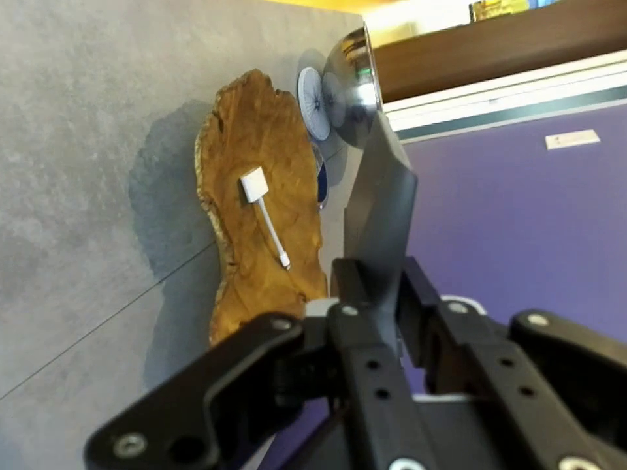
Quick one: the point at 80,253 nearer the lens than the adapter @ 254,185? Yes
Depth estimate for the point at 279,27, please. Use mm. Maybe 588 mm.
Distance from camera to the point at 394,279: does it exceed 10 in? No
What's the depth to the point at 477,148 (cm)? 168.0 cm from the camera.
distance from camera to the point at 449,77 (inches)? 133.1 in, roughly.
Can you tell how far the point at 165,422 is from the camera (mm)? Approximately 86 mm.
